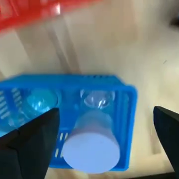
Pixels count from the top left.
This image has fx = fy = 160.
Camera-to-point (139, 51) range? Reply in plain English. Looks like 18.4 centimeters.
Give me the direct distance from point (139, 51) to the blue tray near (11, 85). Reply in plain English. Around 14.0 centimeters, point to point.
Estimate the distance from the camera to the blue tray near (11, 85). Reply in plain English. Somewhere near 15.4 centimeters.
Point (154, 81) or point (90, 126), which one's closer? Reply in plain English. The nearer one is point (90, 126).
Is it the lavender roll near (89, 146) or point (149, 52) that's farther from the camera? Reply in plain English. Looks like point (149, 52).
Let me know the depth of point (100, 12). Reply in plain English. Somewhere near 17.0 centimeters.
How far away does point (79, 41) sit from the point where this was shot? Reply in plain English. 18.5 centimeters, roughly.
